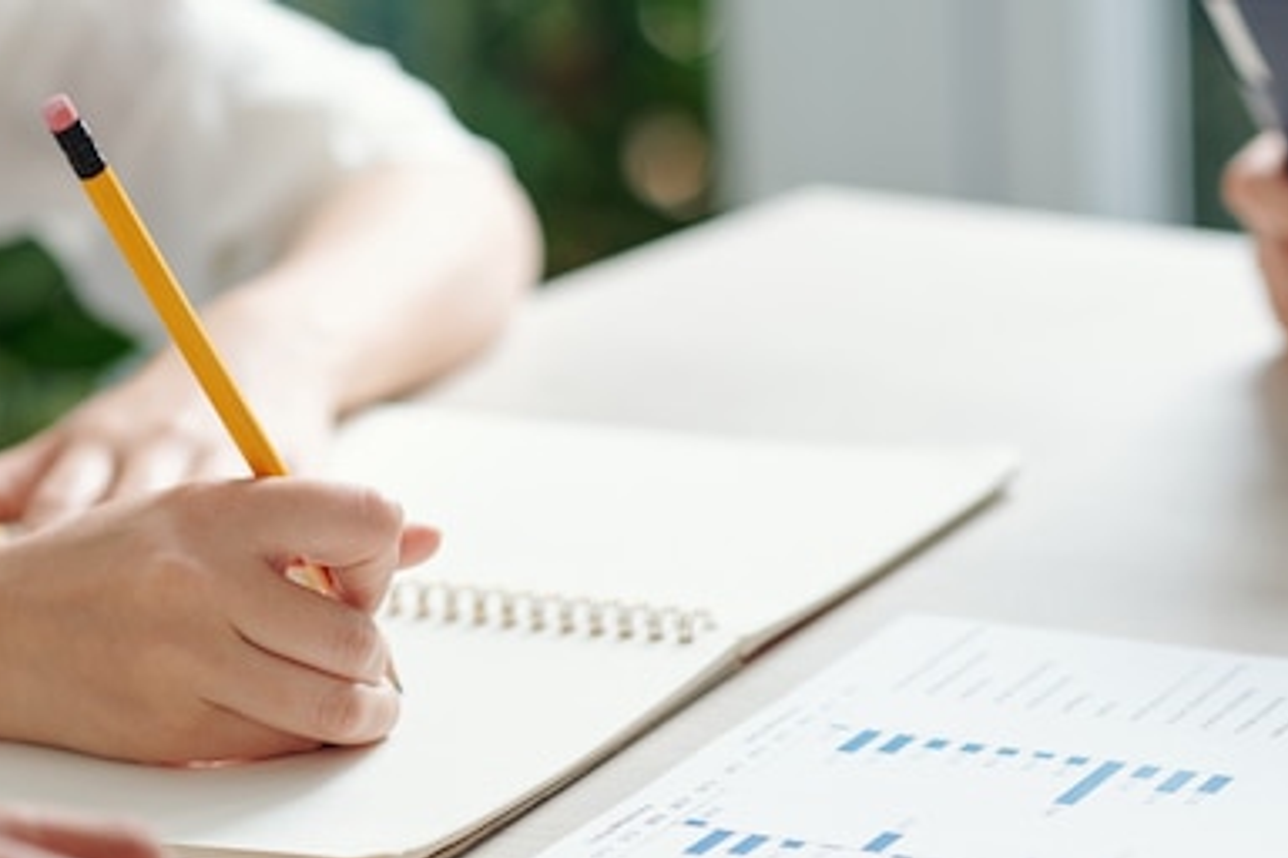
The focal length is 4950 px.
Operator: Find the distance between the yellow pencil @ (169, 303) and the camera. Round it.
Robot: 4 feet.
